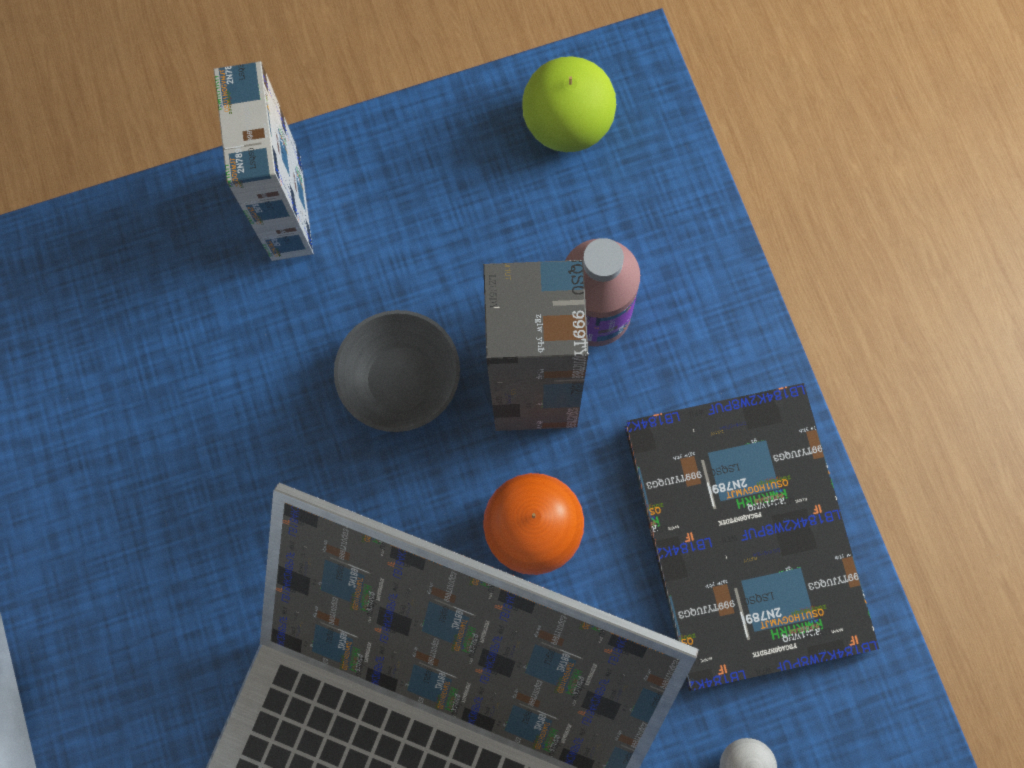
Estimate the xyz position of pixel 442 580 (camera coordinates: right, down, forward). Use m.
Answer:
(-0.048, 0.135, 0.870)

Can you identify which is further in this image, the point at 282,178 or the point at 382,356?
the point at 382,356

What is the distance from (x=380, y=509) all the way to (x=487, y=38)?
100.8 centimetres

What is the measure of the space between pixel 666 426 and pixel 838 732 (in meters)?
0.273

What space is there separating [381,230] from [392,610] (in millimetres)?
350

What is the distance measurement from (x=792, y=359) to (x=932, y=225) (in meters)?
0.800

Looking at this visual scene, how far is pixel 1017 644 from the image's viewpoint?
1.608m

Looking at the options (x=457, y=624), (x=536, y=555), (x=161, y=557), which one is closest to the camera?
(x=457, y=624)

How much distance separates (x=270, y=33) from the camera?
1.845 meters

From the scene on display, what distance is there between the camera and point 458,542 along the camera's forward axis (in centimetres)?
102.6

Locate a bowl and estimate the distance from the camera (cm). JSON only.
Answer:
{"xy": [396, 371], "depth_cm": 106.0}

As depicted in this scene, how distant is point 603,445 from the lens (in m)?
1.045

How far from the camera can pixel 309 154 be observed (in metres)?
1.115

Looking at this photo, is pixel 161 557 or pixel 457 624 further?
pixel 161 557

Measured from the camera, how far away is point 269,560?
0.922 metres

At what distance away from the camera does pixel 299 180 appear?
42.41 inches

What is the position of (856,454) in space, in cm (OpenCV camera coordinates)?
(45.6, 9.3, 167.4)

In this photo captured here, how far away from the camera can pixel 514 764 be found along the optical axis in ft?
3.181
